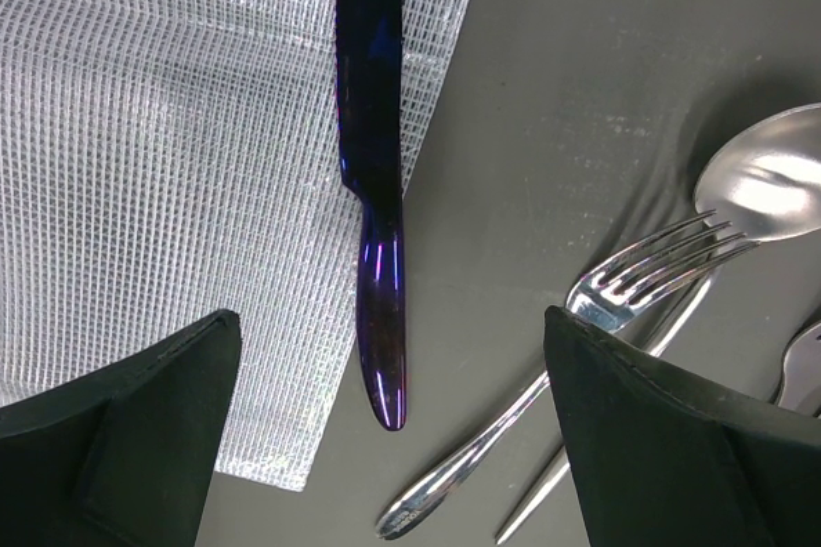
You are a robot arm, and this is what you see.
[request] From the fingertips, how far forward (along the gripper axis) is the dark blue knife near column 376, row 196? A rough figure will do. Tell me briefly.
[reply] Estimated 4 cm.
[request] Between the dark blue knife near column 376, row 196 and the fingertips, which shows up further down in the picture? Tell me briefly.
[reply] In the picture, the fingertips appear further down.
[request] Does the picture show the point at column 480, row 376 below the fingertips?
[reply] Yes.
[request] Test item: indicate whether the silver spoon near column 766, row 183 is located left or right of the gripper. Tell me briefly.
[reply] Right, as far as I can tell.
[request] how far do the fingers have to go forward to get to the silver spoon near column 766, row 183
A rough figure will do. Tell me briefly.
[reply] About 3 cm along the axis.
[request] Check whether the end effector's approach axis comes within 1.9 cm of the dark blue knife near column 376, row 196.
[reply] Yes.
